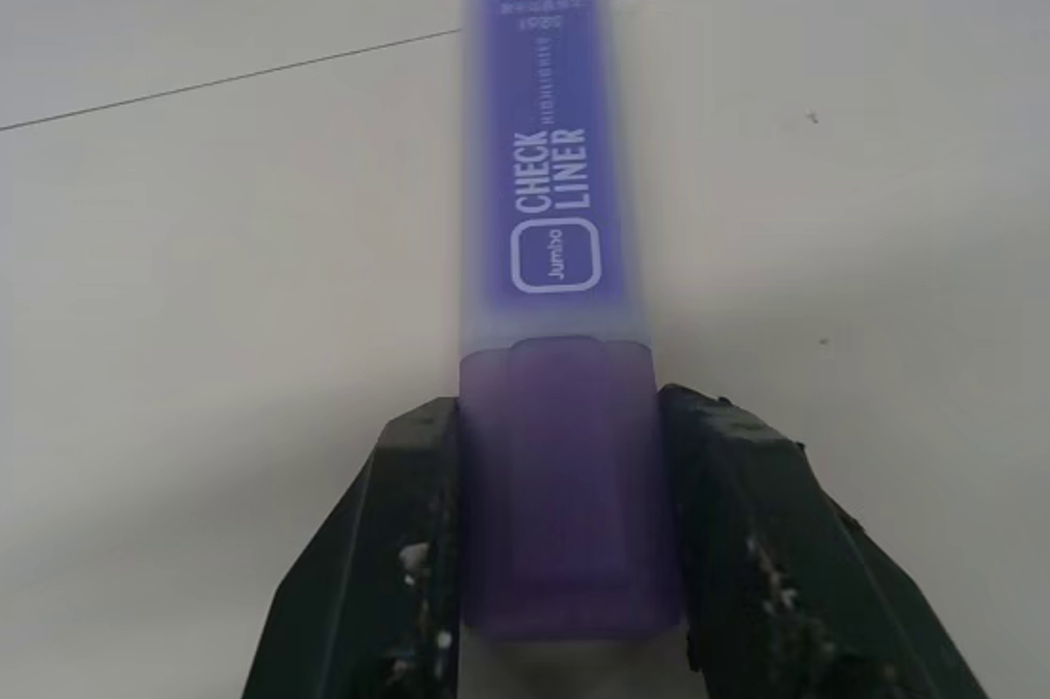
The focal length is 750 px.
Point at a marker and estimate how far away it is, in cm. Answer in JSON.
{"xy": [568, 549], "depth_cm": 8.1}
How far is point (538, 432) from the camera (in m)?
0.087
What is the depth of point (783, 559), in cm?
6.2
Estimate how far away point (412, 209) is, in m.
0.131
